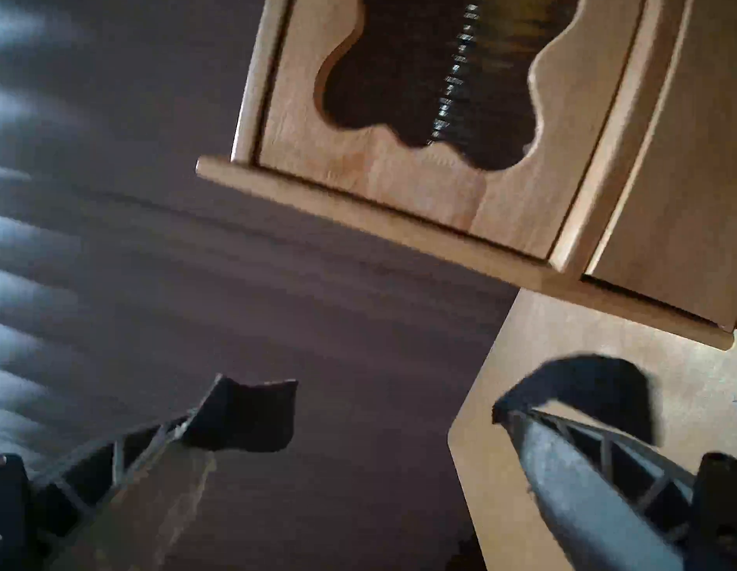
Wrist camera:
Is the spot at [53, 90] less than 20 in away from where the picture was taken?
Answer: No
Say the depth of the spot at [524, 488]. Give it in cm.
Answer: I'd say 43 cm.
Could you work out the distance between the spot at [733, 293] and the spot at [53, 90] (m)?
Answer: It comes to 1.47 m.
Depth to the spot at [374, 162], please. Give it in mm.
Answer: Somewhere near 225 mm.
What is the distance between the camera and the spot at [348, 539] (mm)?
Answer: I'd say 1531 mm.
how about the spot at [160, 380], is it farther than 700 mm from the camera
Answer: Yes
